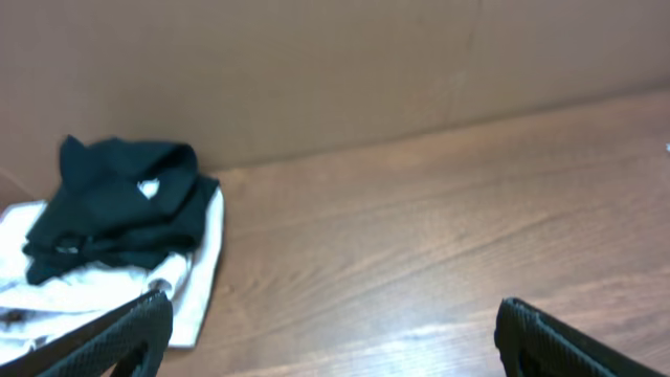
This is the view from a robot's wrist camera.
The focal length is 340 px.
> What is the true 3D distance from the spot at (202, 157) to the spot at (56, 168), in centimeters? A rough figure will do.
24 centimeters
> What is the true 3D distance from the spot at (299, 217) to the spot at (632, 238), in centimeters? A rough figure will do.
52 centimeters
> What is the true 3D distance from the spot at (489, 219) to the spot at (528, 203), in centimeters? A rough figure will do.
8 centimeters
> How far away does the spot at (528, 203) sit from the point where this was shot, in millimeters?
572 millimeters
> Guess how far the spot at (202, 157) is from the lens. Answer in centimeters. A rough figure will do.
63 centimeters
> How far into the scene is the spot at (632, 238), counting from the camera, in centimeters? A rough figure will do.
52 centimeters
